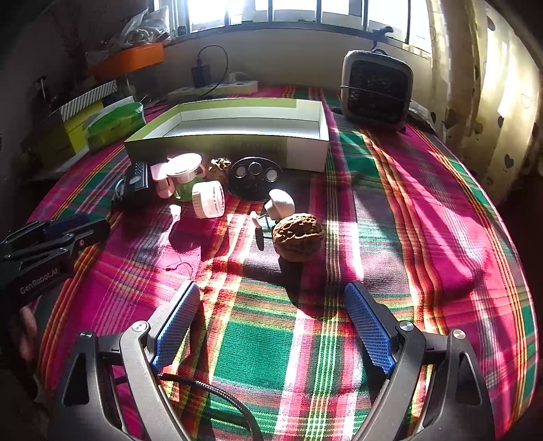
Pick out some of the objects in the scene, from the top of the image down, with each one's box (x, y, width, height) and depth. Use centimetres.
1. black electronic device: [191, 44, 38, 55]; 42.2 cm
2. black electronic device: [341, 50, 72, 81]; 24.1 cm
3. black power adapter: [191, 58, 20, 31]; 42.1 cm
4. white power strip: [168, 81, 90, 22]; 42.6 cm
5. green white cardboard box: [125, 98, 204, 74]; 25.7 cm
6. green plastic packet: [86, 102, 60, 50]; 29.1 cm
7. black oval plastic object: [228, 157, 55, 46]; 16.9 cm
8. brown walnut: [206, 158, 25, 28]; 17.1 cm
9. black electronic device: [112, 162, 45, 48]; 15.5 cm
10. white plastic bottle cap: [192, 180, 33, 38]; 14.3 cm
11. brown walnut: [272, 213, 53, 49]; 11.7 cm

